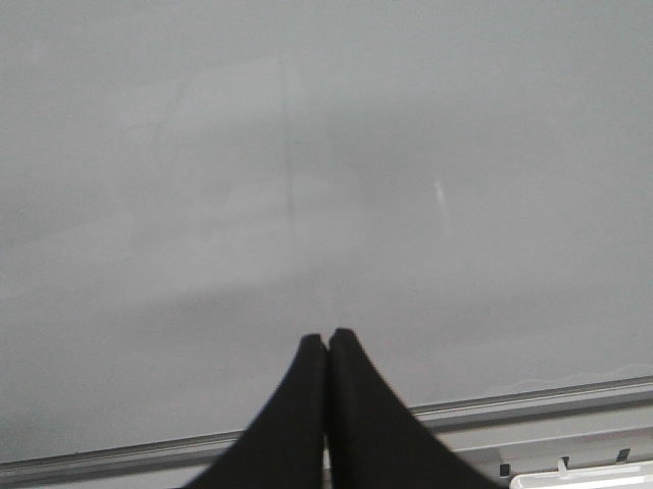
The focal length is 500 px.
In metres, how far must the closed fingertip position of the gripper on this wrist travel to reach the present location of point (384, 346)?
0.17

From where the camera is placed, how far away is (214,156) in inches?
9.32

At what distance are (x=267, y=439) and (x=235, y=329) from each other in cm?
20.0

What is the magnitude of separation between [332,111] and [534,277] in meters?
0.13

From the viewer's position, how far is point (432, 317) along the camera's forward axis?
26.9cm

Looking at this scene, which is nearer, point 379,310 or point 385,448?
point 385,448

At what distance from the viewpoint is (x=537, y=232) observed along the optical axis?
0.24m

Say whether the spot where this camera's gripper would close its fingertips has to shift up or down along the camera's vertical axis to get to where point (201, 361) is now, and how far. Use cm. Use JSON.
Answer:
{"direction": "down", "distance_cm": 3.8}

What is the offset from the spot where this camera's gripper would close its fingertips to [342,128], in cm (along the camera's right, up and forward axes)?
(0.5, 8.1, 11.5)

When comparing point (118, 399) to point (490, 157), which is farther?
point (118, 399)

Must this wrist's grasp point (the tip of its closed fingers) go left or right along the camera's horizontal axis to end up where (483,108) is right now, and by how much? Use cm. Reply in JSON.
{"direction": "right", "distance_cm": 6.9}

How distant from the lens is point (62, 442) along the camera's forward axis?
0.32 m

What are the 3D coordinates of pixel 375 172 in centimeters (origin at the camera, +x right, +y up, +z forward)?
(2.2, 2.9, 23.8)

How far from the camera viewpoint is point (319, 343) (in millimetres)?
106

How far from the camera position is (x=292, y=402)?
8.3 cm

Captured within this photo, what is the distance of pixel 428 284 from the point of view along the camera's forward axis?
25.9 cm

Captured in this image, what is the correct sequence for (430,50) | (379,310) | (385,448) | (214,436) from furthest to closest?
(214,436), (379,310), (430,50), (385,448)

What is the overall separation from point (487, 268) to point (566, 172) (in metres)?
0.06

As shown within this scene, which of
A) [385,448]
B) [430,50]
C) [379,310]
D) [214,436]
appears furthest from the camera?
[214,436]

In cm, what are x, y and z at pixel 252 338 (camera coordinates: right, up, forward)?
(-4.2, -5.7, 26.9)

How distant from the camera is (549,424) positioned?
12.28 inches

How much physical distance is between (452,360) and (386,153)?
12.7 centimetres

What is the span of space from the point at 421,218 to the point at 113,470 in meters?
0.27

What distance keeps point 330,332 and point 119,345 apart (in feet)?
0.37

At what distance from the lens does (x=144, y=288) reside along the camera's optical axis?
0.26 m

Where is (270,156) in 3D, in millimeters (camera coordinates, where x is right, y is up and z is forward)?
(-28, 37, 237)
